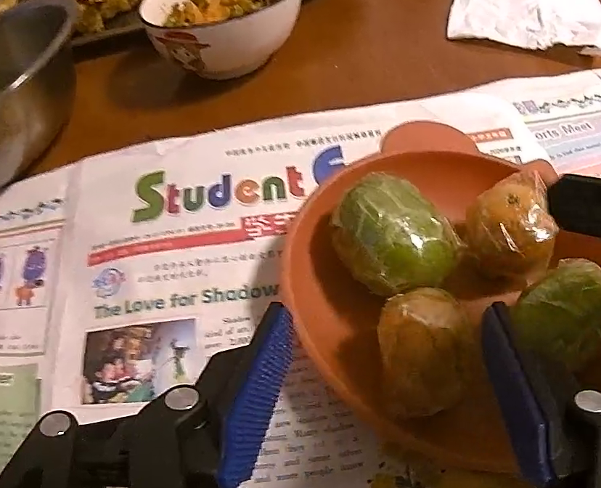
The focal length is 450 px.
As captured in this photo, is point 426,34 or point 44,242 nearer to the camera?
point 44,242

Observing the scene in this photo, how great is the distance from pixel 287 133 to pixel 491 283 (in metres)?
0.135

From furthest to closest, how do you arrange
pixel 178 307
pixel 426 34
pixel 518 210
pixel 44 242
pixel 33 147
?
1. pixel 426 34
2. pixel 33 147
3. pixel 44 242
4. pixel 178 307
5. pixel 518 210

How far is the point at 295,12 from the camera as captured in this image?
0.871 feet

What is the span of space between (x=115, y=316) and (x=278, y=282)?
0.080 m

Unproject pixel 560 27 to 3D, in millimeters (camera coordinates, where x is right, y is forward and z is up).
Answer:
(214, 297, 183)

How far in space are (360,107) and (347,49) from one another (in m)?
0.089

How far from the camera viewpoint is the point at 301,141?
0.788 feet

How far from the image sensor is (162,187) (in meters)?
0.231

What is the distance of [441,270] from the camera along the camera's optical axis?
0.163 m

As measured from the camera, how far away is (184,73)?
30.6 cm

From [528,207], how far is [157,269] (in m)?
0.167

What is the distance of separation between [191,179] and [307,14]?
0.202 metres

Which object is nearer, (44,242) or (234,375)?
(234,375)

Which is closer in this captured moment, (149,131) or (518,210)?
(518,210)

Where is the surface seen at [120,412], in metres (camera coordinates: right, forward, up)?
(-0.079, 0.171, -0.072)

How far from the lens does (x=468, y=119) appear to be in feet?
0.769

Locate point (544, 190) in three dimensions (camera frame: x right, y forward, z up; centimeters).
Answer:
(10.0, 16.5, 2.1)

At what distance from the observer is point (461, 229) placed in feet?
0.641

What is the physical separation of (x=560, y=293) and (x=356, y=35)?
0.256 meters

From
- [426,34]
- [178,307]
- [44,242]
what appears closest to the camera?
[178,307]

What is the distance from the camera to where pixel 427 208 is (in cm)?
17.0

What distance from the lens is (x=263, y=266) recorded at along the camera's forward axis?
0.669 feet
